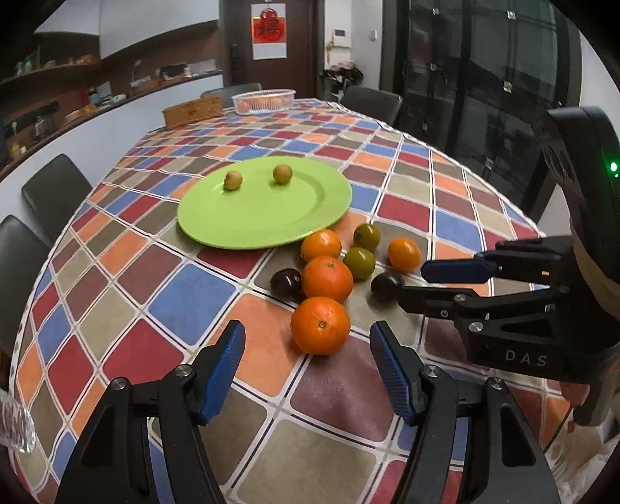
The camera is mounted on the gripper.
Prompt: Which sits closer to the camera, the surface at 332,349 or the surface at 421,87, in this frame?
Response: The surface at 332,349.

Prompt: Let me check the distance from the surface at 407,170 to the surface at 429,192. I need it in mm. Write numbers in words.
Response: Eighty-two millimetres.

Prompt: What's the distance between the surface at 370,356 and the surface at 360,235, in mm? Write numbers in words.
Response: One hundred thirteen millimetres.

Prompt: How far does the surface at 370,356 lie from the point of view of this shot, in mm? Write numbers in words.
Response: One hundred sixty-one millimetres.

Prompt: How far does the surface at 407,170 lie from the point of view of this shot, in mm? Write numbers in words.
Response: Three hundred ninety millimetres.

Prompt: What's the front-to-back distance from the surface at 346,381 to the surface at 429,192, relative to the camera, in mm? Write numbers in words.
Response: One hundred eighty-five millimetres.

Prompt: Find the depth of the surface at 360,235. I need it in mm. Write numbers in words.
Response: Two hundred twenty-two millimetres.

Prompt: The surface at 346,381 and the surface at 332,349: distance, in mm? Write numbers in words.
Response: Twenty-eight millimetres.

